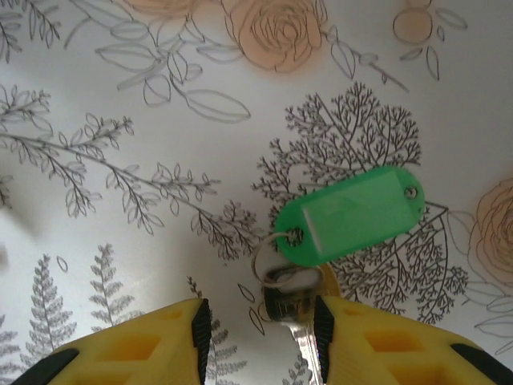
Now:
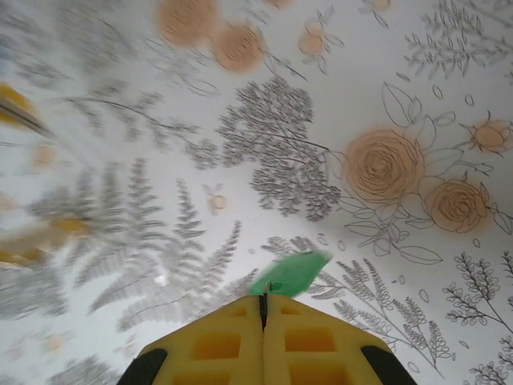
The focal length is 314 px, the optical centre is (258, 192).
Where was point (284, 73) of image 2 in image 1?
[369, 78]
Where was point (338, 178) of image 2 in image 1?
[464, 253]
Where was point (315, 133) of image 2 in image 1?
[426, 184]
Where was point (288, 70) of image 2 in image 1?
[376, 74]
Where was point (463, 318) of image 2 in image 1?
out of view
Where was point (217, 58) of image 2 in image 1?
[242, 49]
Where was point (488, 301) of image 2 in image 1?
out of view
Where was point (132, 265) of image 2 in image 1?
out of view
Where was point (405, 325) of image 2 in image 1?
out of view
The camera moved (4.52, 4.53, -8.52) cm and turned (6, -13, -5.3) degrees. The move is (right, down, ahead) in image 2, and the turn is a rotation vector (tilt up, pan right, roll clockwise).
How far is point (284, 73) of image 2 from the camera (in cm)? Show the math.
Same point in image 1: (369, 78)
Lens distortion: small
With the camera's turn undone = (369, 78) rotated by (-6, 13, 5.3) degrees = (462, 118)
Parallax in x = 462 − 284 = 178 px
Pixels from centre = 462 − 258 = 204 px
Depth = (focal length × move right − pixels from centre × move ahead) ÷ parallax = (314 × 4.52 − 204 × (-8.52)) ÷ 178 = (1419.28 − (-1738.08)) ÷ 178 = 3157.36 ÷ 178 = 17.7 cm
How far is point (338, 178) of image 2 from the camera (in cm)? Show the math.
Same point in image 1: (464, 253)
Lens distortion: small
With the camera's turn undone = (464, 253) rotated by (-6, 13, 5.3) degrees = (586, 333)
Parallax in x = 586 − 338 = 248 px
Pixels from centre = 586 − 258 = 328 px
Depth = (focal length × move right − pixels from centre × move ahead) ÷ parallax = (314 × 4.52 − 328 × (-8.52)) ÷ 248 = (1419.28 − (-2794.56)) ÷ 248 = 4213.84 ÷ 248 = 17.0 cm
